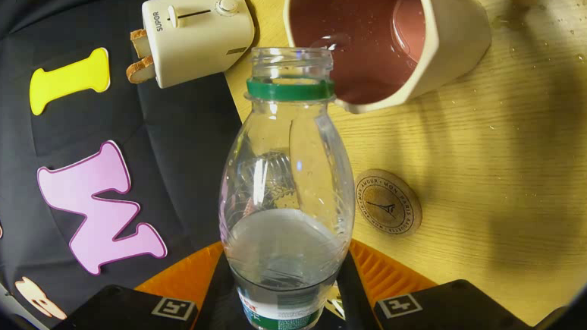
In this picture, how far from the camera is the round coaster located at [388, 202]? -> about 263 mm
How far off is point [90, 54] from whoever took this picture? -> about 489 mm
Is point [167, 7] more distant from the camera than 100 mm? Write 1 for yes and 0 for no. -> 1
